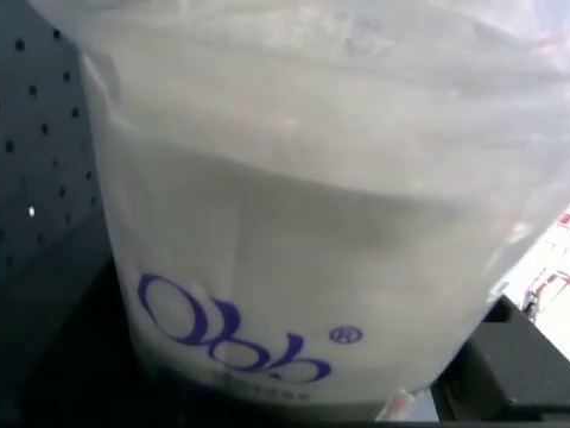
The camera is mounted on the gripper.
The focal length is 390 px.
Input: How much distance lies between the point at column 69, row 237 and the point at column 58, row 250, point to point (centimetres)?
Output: 1.4
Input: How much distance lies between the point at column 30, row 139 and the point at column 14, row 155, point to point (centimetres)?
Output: 1.4
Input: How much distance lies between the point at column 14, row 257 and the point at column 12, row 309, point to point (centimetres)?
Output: 3.5
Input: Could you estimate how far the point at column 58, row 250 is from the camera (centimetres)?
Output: 27.1
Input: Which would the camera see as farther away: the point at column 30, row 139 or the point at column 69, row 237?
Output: point at column 69, row 237
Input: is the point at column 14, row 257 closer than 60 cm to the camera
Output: Yes.
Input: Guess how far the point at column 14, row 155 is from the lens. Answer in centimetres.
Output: 22.6
